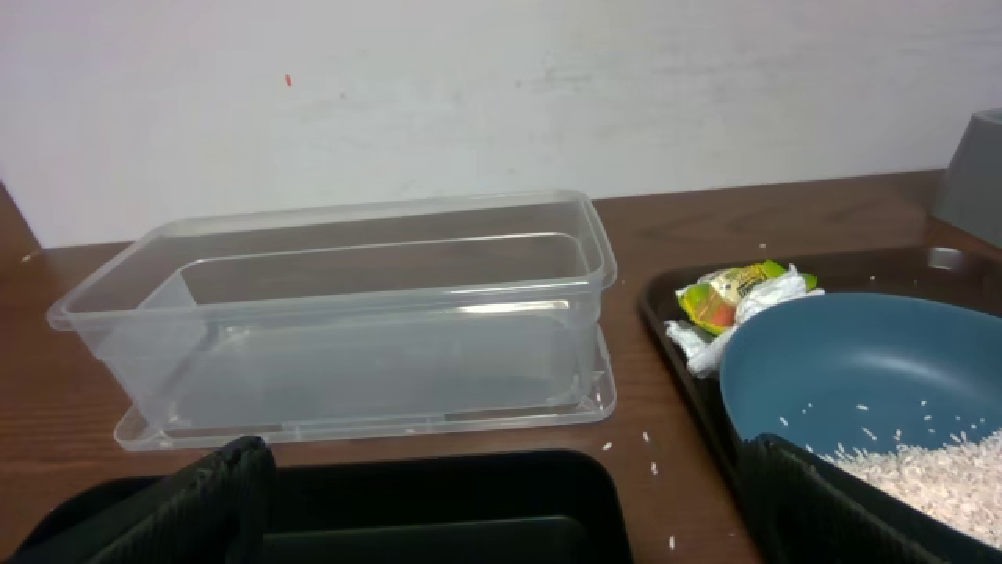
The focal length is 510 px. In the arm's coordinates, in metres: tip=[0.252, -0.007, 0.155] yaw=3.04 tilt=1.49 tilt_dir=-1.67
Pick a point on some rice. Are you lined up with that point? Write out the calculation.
Rice: at (944, 480)
Spot straight below the gripper: below the picture
Offset right in the picture ≈ 0.216 m
Offset up in the picture ≈ 0.102 m
Picture right, in the arm's axes = (cos(yaw), sin(yaw)) = (cos(3.04), sin(3.04)) = (-0.995, 0.101)
Picture up, in the arm's axes = (-sin(yaw), cos(yaw)) = (-0.101, -0.995)
Move = offset right × picture right + offset up × picture up = 0.216 × (-0.995, 0.101) + 0.102 × (-0.101, -0.995) = (-0.225, -0.080) m
Target = tip + move = (0.252, -0.007) + (-0.225, -0.080) = (0.027, -0.087) m
Length of the move = √((-0.225)² + (-0.080)²) = 0.239 m
Lined up (within 0.02 m)? 0.239 ≥ 0.02, so no
